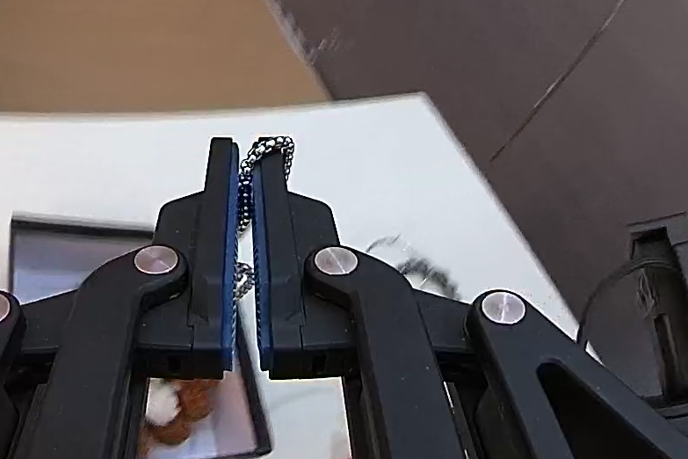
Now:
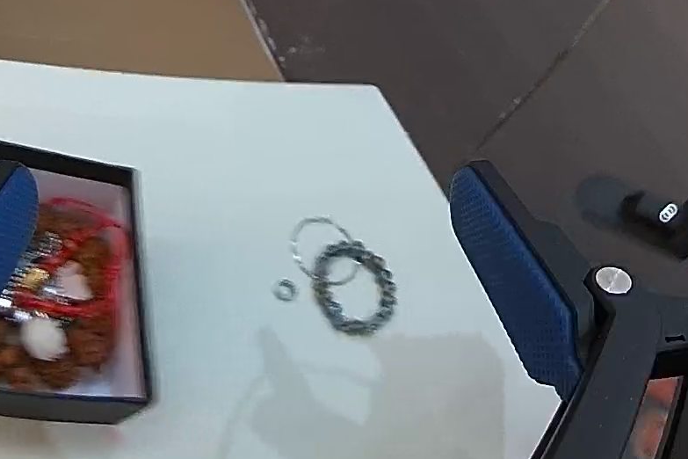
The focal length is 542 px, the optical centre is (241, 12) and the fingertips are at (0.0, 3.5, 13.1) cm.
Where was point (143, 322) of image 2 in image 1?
[249, 375]
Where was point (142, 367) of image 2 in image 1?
[252, 418]
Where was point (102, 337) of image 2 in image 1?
[207, 394]
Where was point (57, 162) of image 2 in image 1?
[146, 235]
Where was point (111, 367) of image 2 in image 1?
[220, 423]
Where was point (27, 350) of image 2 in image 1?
[147, 418]
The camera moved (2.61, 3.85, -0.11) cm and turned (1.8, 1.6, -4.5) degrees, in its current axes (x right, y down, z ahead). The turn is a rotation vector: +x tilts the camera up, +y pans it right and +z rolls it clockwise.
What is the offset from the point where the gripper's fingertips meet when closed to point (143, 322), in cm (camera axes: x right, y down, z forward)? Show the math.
Match in image 1: (249, 375)
Lens distortion: too large to triangulate
Depth by eye ≈ 19.0 cm
Right of the camera ≈ -3.9 cm
Down from the camera ≈ 12.4 cm
Offset = (right, down, depth) − fingertips = (-3.9, 12.4, 19.0) − (0.0, 3.5, 13.1) = (-3.9, 8.9, 5.9) cm
Would the fingertips close on that exact spot? no
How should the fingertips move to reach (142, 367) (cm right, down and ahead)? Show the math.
Match in image 1: (252, 418)
Lens distortion: too large to triangulate
Depth by eye ≈ 17.8 cm
Right of the camera ≈ -3.9 cm
Down from the camera ≈ 13.9 cm
Offset = (right, down, depth) − fingertips = (-3.9, 13.9, 17.8) − (0.0, 3.5, 13.1) = (-3.9, 10.4, 4.7) cm
Would the fingertips close on that exact spot? no
